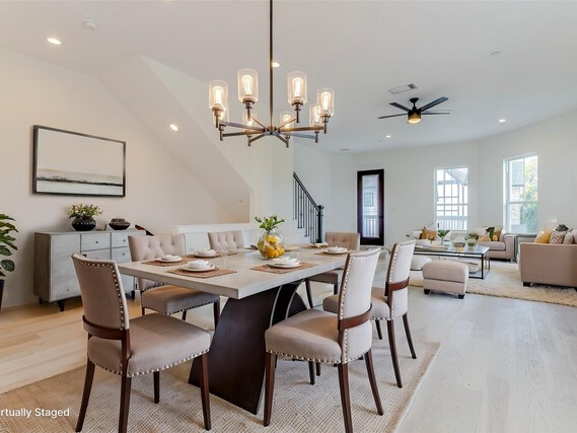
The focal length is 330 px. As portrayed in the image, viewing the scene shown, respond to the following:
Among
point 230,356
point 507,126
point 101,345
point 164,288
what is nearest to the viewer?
point 101,345

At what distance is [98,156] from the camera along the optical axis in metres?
4.58

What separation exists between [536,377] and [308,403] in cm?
156

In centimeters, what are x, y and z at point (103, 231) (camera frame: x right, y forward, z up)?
(-226, 410, -19)

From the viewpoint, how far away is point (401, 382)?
81.6 inches

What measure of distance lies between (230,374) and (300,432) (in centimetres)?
57

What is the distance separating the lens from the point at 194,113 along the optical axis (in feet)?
14.7

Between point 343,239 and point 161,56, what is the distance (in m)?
3.01

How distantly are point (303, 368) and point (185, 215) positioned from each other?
396 cm

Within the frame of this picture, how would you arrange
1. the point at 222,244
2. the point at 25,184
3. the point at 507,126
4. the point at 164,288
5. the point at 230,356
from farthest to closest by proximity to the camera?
the point at 507,126, the point at 25,184, the point at 222,244, the point at 164,288, the point at 230,356

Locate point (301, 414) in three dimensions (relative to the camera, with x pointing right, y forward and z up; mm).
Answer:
(76, 1821, -1105)

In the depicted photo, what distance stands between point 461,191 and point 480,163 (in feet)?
2.66

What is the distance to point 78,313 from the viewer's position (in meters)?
3.72

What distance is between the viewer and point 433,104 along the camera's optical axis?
4.63m

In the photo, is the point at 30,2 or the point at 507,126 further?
the point at 507,126

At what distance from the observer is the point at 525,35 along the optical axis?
127 inches

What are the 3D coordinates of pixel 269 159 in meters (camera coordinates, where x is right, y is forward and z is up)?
(-0.33, 5.73, 1.00)

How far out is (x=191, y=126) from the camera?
4629 millimetres

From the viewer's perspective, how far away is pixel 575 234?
451cm

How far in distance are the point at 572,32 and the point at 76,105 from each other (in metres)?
5.77

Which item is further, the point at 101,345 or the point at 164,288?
the point at 164,288

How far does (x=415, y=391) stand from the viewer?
6.53ft
